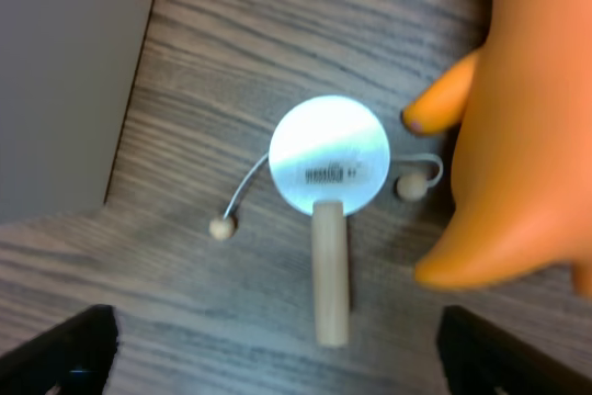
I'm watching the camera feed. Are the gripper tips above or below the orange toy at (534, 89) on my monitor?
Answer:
below
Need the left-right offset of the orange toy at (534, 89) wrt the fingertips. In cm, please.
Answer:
7.3 right
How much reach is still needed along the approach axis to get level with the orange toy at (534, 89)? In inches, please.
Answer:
1.2
